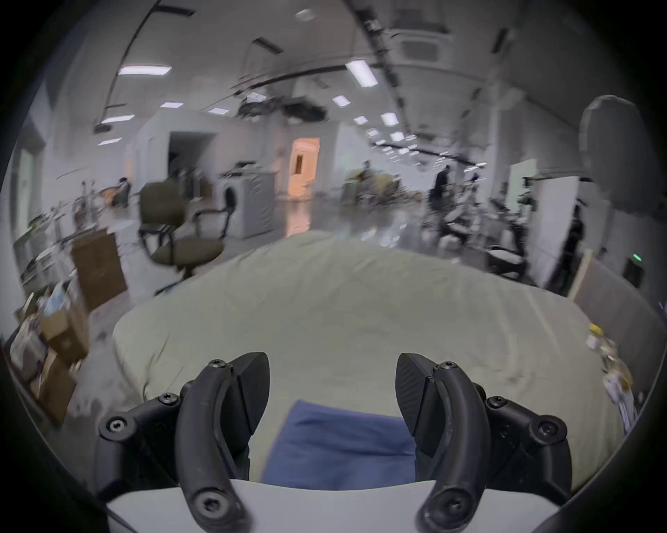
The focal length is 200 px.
> Quick check: how far is point (469, 262) from point (351, 210)?
A) 5.22 metres
B) 3.50 metres
B)
> Can you tell how far point (380, 99) is from the camera?
A) 5.41 metres
B) 2.61 metres
A)
> Please report the distance between the lens and point (233, 151).
A) 5.56 metres
B) 3.71 metres
A)
